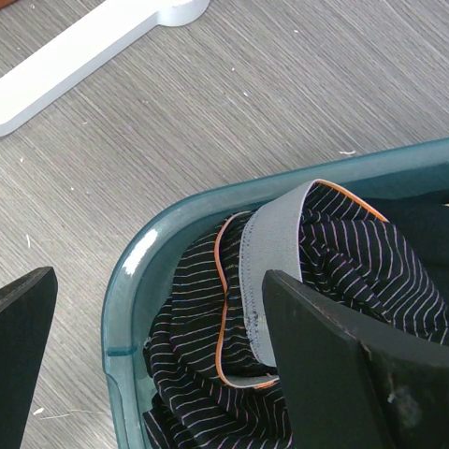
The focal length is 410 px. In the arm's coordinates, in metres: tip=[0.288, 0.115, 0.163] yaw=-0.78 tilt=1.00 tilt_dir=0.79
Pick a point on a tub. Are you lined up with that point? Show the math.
Tub: at (121, 309)
Going straight down, the gripper lands at: (157, 278)
Gap right in the picture ≈ -0.019 m
Gap up in the picture ≈ -0.016 m
Picture right, in the arm's axes = (cos(yaw), sin(yaw)) = (cos(-0.78), sin(-0.78)) = (0.711, -0.703)
Picture up, in the arm's axes = (-sin(yaw), cos(yaw)) = (0.703, 0.711)
Move = gap right × picture right + gap up × picture up = -0.019 × (0.711, -0.703) + (-0.016) × (0.703, 0.711) = (-0.025, 0.002) m
Target = tip + move = (0.288, 0.115) + (-0.025, 0.002) = (0.263, 0.117) m
Length of the move = √((-0.025)² + 0.002²) = 0.025 m
Lined up (within 0.02 m)? 0.025 ≥ 0.02, so no
